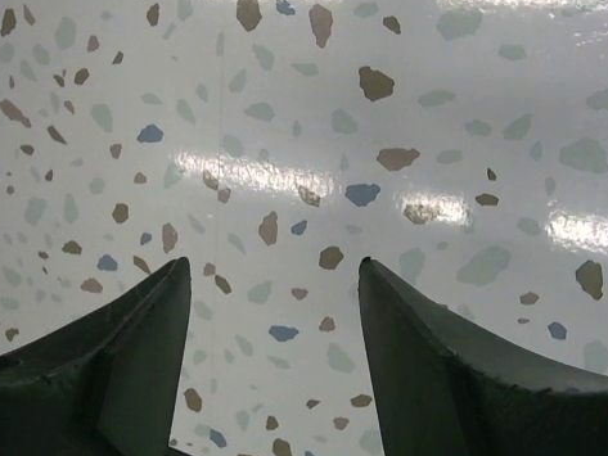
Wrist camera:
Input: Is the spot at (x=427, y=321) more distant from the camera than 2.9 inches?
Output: yes
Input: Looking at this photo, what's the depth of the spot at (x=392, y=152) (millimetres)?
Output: Depth: 257 millimetres.
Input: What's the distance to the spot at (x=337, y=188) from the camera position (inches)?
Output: Estimated at 10.7 inches.
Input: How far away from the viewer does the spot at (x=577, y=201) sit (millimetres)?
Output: About 234 millimetres from the camera.
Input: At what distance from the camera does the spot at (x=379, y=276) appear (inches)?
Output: 5.0 inches or so.
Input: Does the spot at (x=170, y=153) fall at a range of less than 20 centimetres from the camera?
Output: no
